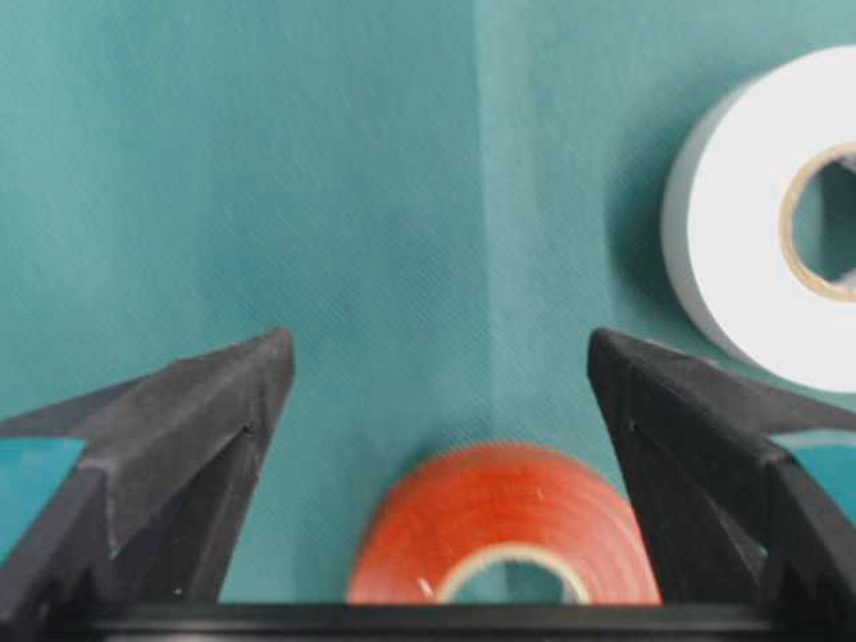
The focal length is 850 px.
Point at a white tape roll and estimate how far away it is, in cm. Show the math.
Location: (746, 161)
Endpoints: (759, 79), (759, 364)
Apparent size = 364 - 79 = 285 px
Real size ~ 6.1 cm
Depth = focal length * real size / apparent size = 850 * 6.1 / 285 = 18.2 cm
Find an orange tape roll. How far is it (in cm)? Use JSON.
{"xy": [479, 507], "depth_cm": 18.5}
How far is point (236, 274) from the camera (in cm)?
19.5
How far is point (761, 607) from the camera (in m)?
0.091
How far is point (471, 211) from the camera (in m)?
0.197
